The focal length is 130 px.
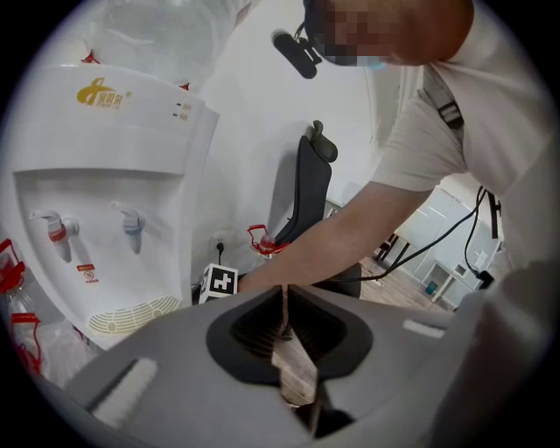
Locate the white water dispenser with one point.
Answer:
[113,165]

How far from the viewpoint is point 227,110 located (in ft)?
1.157

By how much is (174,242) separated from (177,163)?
13.8cm

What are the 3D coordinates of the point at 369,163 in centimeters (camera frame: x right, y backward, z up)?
(212.2, -266.3, 142.2)

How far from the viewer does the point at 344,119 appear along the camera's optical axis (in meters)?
0.922

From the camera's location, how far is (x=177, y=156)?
0.413ft

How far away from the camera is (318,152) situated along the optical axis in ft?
2.298

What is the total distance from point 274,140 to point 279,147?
0.169 ft

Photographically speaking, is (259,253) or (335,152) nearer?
(259,253)

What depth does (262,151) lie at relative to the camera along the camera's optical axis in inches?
21.60

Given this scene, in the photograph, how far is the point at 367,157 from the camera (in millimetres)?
2258

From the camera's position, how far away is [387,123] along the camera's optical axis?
7.286ft

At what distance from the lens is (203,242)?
1.782ft

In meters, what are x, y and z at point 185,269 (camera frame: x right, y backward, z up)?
(-0.195, -0.224, -0.095)

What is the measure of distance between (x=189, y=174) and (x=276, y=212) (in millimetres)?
711

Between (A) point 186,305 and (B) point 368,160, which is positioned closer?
(A) point 186,305

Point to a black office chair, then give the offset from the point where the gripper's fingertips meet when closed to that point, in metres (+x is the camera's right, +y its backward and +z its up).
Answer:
[311, 183], offset (0.157, -0.597, 0.270)

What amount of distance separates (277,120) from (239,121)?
20.1 centimetres

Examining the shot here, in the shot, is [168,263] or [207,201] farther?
[207,201]
